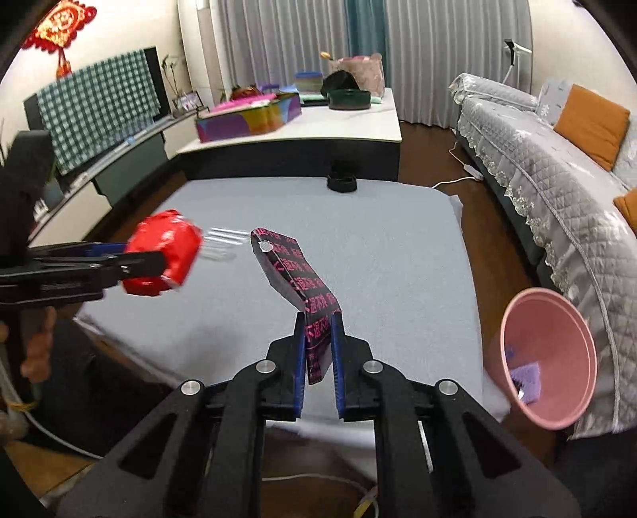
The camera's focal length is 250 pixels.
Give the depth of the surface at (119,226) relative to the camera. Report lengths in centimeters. around 114.1 cm
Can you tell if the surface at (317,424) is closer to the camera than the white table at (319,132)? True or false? true
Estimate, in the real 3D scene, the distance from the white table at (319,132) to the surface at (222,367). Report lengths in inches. around 19.4 in
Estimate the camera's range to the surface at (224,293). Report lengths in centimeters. around 32.8 cm
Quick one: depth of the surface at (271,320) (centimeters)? around 29.3 cm
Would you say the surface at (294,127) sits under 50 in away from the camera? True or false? true
